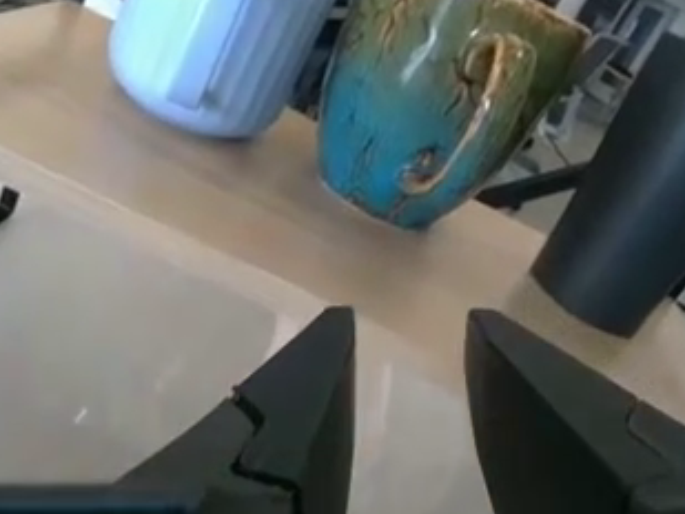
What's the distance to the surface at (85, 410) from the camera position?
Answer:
Looks like 0.376 meters.
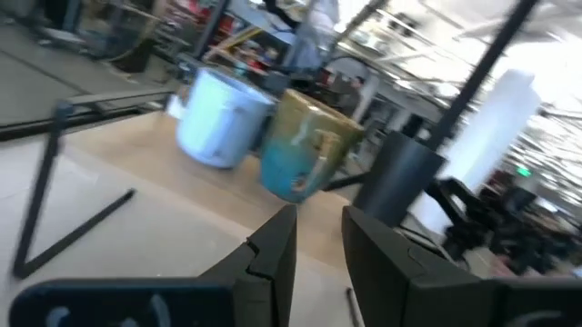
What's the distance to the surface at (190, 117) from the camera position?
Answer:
Looks like 0.301 meters.
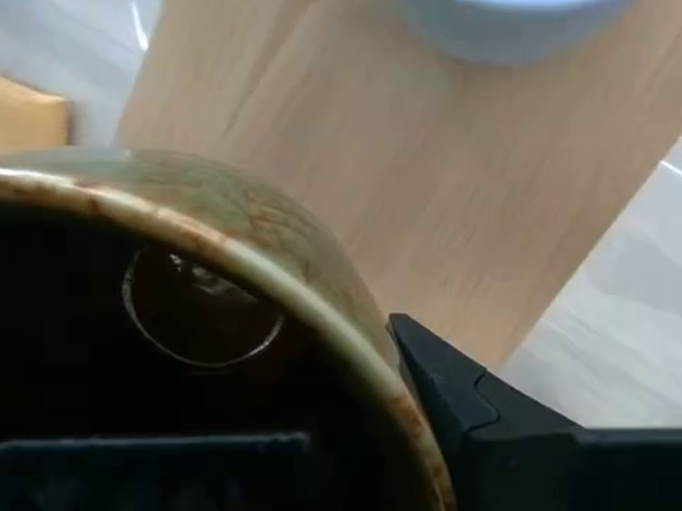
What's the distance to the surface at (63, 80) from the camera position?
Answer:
Looks like 0.360 meters.
